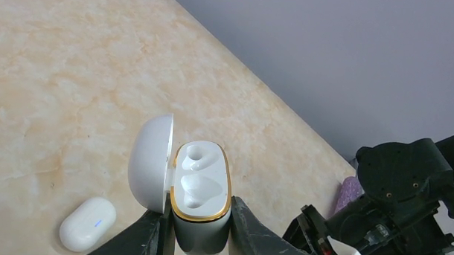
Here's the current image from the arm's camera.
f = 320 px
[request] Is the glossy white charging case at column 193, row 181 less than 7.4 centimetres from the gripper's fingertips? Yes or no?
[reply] yes
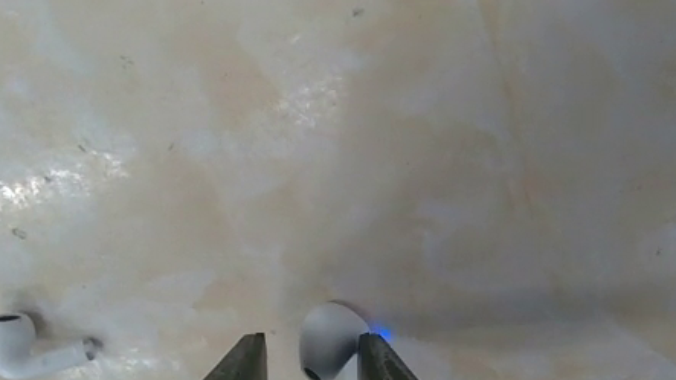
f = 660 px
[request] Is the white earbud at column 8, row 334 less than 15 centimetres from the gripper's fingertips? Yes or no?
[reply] yes
